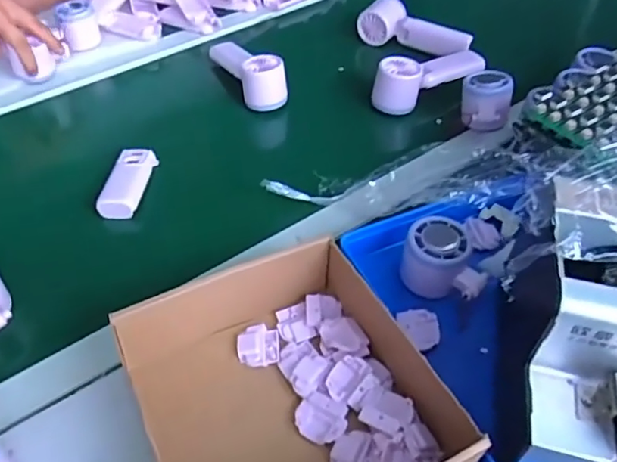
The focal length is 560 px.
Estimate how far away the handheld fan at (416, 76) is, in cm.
71.6
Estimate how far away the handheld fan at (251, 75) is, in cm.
75.9
